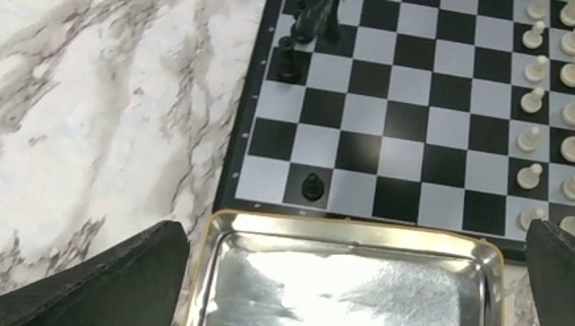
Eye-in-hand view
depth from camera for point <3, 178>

17.5 inches, roughly.

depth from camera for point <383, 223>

14.4 inches, roughly.

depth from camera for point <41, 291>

4.1 inches, roughly.

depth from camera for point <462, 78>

17.3 inches, roughly.

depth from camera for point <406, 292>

15.4 inches, roughly.

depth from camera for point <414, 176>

16.1 inches, roughly.

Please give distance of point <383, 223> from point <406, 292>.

approx 2.4 inches

